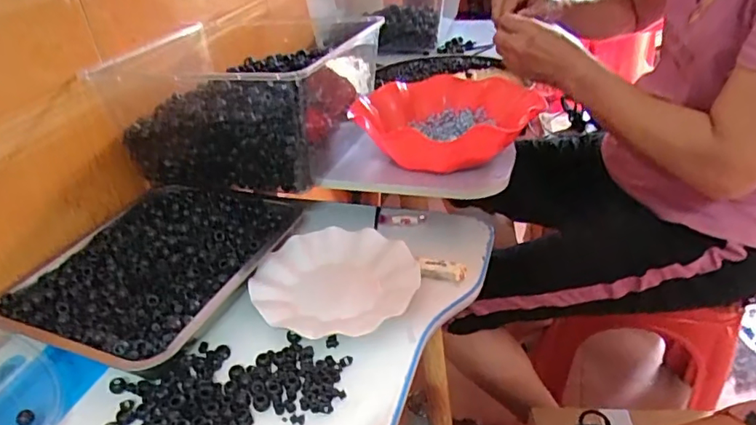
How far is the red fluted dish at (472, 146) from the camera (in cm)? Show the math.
Edge pixels: (348, 109), (545, 109)
True size ≈ 25.2 cm
Apparent size = 545 - 348 = 197 px
Focal length ≈ 530 px
Distance from the camera = focal length × true size / apparent size = 530 × 25.2 / 197 = 67.8 cm
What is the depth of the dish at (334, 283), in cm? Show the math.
Edge pixels: (247, 287), (421, 278)
True size ≈ 19.5 cm
Apparent size = √((421 - 247)² + (287 - 278)²) = 174 px
Distance from the camera = focal length × true size / apparent size = 530 × 19.5 / 174 = 59.4 cm
